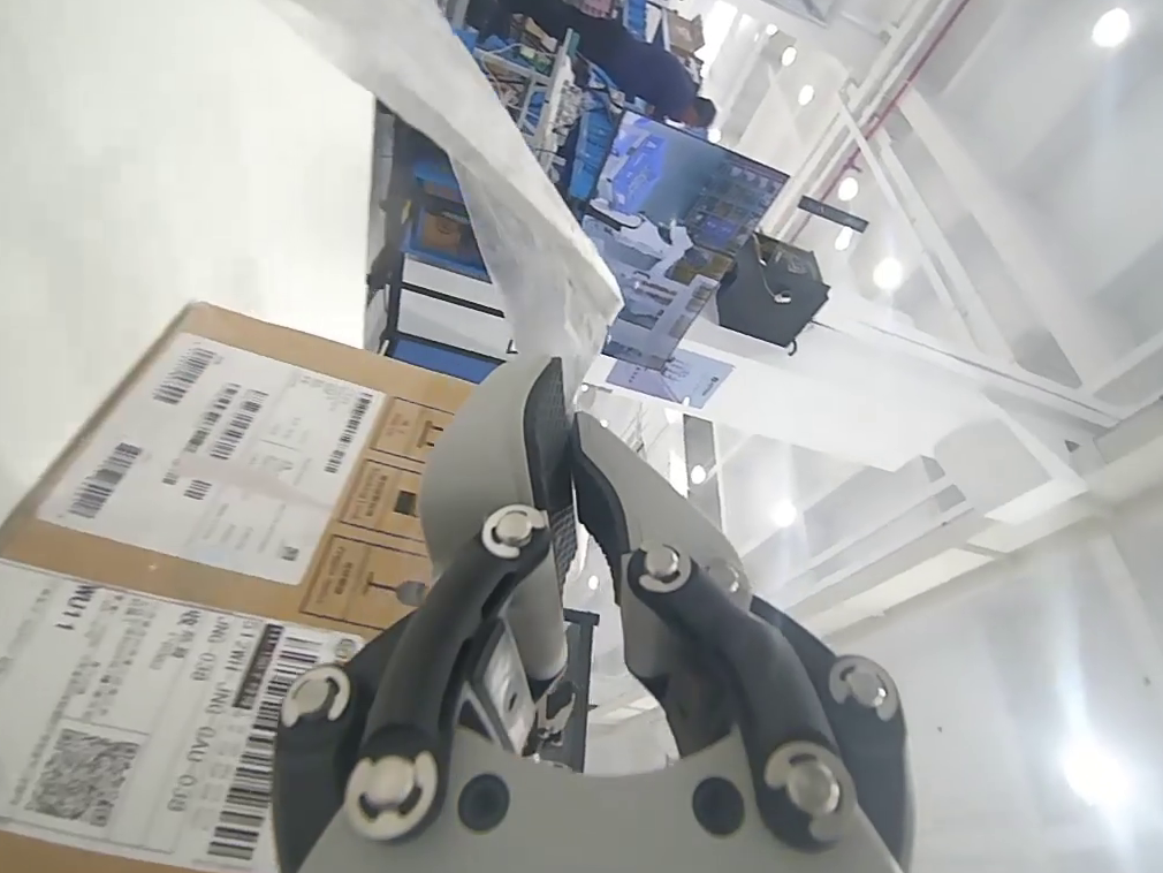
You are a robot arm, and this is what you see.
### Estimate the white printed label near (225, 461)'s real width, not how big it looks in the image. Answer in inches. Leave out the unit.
3.8

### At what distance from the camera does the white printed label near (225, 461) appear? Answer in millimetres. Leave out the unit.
220

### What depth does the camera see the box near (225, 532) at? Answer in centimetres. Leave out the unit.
20.5

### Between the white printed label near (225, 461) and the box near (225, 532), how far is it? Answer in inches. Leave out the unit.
1.3

